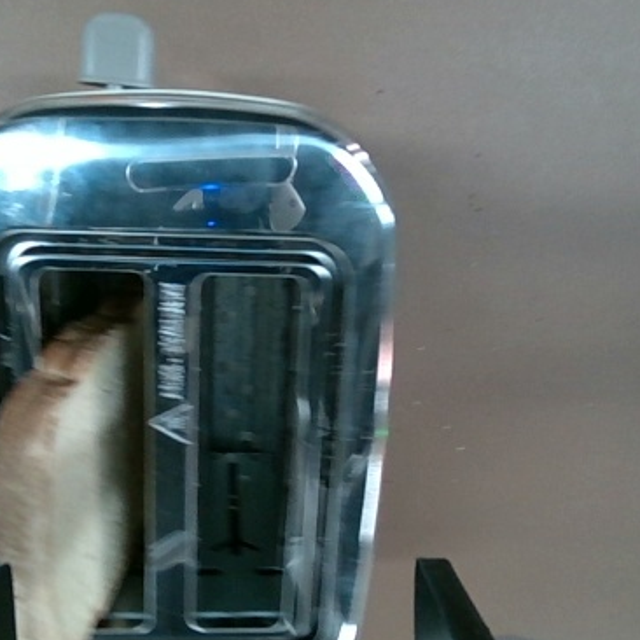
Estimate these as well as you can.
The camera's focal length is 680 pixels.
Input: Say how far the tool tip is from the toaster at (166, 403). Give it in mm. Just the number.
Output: 78
